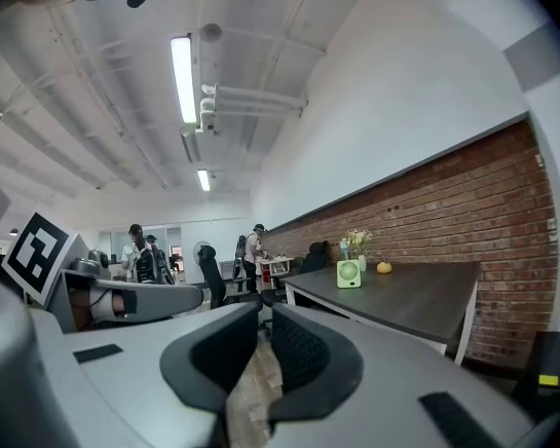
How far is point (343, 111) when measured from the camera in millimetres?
1280

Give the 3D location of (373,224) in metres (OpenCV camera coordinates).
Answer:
(0.858, 0.001, 1.326)

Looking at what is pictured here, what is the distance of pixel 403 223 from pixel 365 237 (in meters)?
0.327

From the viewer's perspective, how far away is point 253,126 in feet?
8.293

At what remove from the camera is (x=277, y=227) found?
3.339 meters

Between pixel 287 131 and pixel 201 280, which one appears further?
pixel 201 280

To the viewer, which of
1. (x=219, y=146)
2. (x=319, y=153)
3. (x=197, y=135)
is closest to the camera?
(x=319, y=153)

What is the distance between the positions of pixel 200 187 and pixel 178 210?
1075 mm

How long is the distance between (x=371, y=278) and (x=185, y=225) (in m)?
5.150

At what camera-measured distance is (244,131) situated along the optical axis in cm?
266.4

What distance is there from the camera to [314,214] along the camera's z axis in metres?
2.187

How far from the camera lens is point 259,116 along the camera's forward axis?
2281 millimetres

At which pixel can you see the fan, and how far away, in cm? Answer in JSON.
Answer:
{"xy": [348, 272], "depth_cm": 86.5}

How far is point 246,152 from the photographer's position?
3.295 metres

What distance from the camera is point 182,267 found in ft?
14.357

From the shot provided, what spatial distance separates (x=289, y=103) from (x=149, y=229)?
5.338 meters

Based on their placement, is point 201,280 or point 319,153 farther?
point 201,280

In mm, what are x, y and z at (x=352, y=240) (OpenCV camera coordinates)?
(603, 137, 1226)
